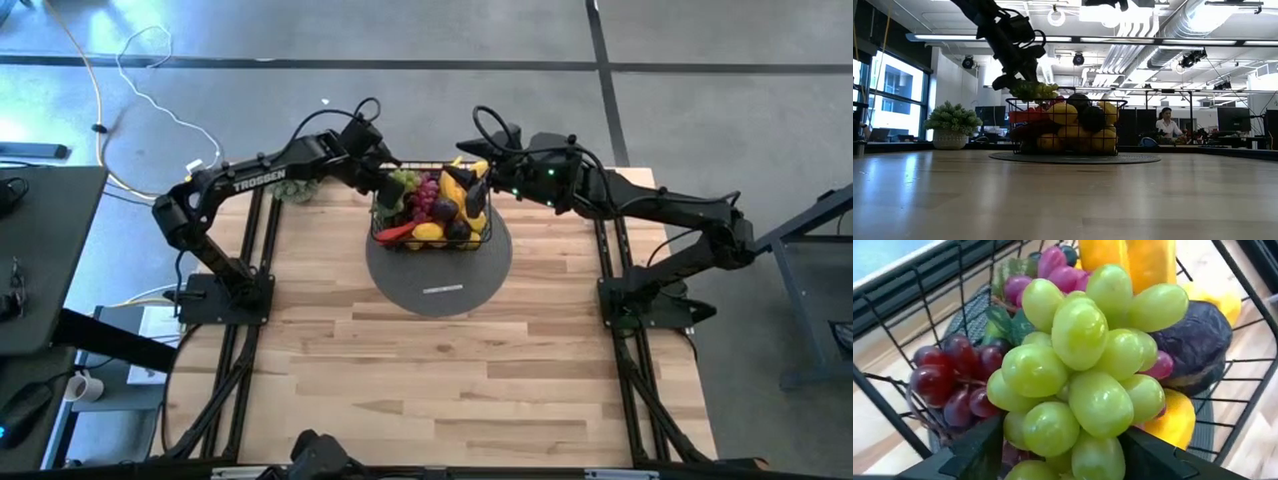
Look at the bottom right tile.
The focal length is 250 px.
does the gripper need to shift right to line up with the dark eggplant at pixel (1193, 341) Yes.
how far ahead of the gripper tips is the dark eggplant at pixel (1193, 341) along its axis About 2.2 inches along the axis.
